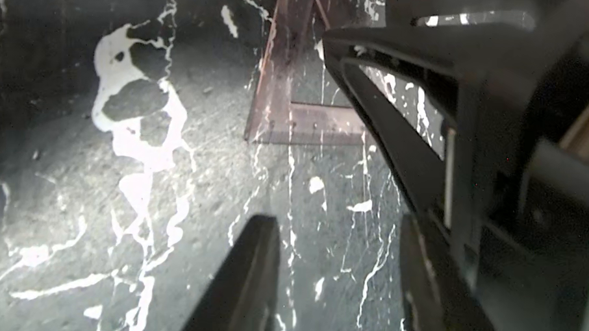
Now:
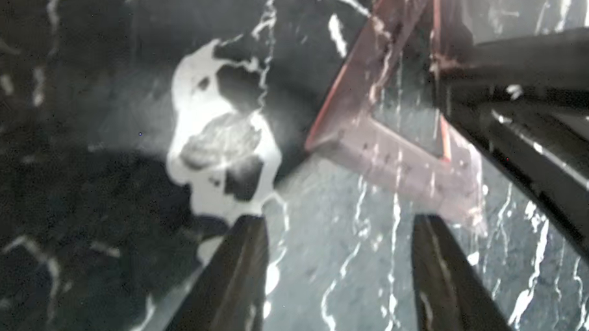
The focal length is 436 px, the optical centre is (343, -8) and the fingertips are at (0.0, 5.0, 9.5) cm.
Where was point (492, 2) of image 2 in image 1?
out of view
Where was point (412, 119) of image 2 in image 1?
[300, 87]
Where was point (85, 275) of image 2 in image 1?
[30, 196]
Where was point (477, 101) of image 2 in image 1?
[339, 55]
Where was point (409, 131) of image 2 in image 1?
[298, 97]
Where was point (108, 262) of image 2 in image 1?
[47, 187]
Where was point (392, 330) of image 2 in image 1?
[294, 261]
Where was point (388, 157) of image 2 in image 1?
[279, 117]
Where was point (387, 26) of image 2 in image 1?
[271, 13]
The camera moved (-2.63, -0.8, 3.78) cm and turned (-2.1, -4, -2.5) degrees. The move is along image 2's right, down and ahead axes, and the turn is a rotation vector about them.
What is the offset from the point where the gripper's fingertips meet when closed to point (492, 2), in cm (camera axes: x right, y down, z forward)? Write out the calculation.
Same point in image 1: out of view, so can't triangulate
Estimated depth ≈ 14.4 cm
Right of the camera = (x − centre x) × depth / focal length = (492 − 343) × 14.4 / 436 = 4.9 cm
Down from the camera = (y − centre y) × depth / focal length = (2 − (-8)) × 14.4 / 436 = 0.3 cm
Offset = (right, down, depth) − fingertips = (4.9, 0.3, 14.4) − (0.0, 5.0, 9.5) = (4.9, -4.7, 4.9) cm
Between the fingers? no
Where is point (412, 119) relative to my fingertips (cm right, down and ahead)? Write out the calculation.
Same point in image 1: (300, 87)
Lens distortion: small
Without the rotation = (300, 87) rotated by (2.1, 4, 2.5) degrees = (327, 69)
Shift in x = 327 − 412 = -85 px
Pixels from centre = 327 − 343 = -16 px
Depth = (focal length × move right − pixels from centre × move ahead) / shift = (436 × (-2.63) − (-16) × 3.78) / (-85) = (-1146.68 − (-60.48)) / (-85) = -1086.2 / (-85) = 12.8 cm
Right of the camera ≈ 2.0 cm
Down from the camera ≈ 3.5 cm
Offset = (right, down, depth) − fingertips = (2.0, 3.5, 12.8) − (0.0, 5.0, 9.5) = (2.0, -1.5, 3.3) cm
Between the fingers? no
